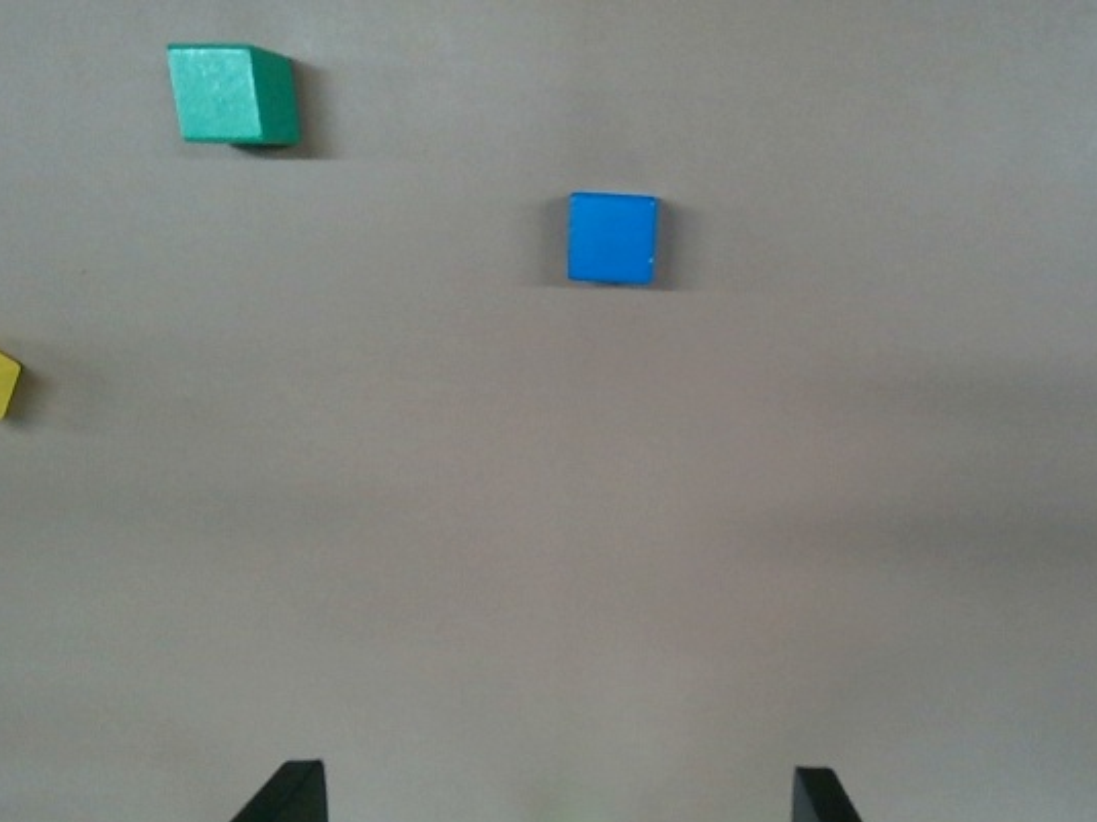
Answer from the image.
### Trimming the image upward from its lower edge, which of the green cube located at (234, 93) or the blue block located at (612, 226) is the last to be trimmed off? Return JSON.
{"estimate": "the green cube"}

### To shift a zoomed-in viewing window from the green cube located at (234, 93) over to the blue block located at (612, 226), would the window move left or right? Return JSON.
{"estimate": "right"}

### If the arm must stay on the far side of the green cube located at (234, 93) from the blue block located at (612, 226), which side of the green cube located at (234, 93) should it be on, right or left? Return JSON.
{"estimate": "left"}

